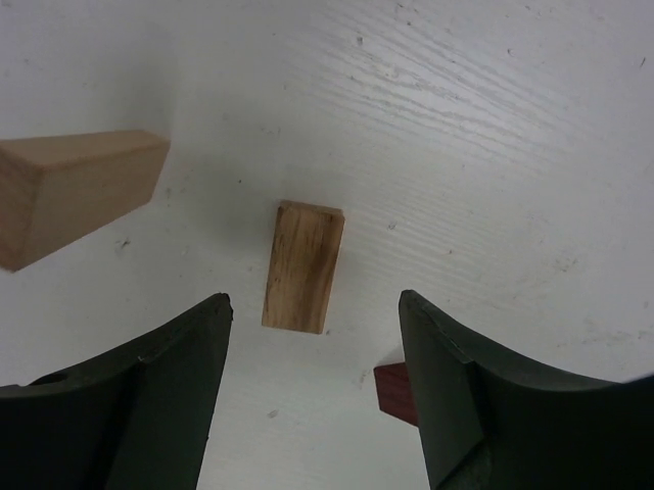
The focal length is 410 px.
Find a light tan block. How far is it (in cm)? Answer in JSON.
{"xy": [304, 267], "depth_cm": 18.1}
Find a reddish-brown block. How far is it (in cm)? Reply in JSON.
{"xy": [393, 393], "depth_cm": 21.5}
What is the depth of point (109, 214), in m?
0.143
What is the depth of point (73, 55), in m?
0.164
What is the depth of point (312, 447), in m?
0.231
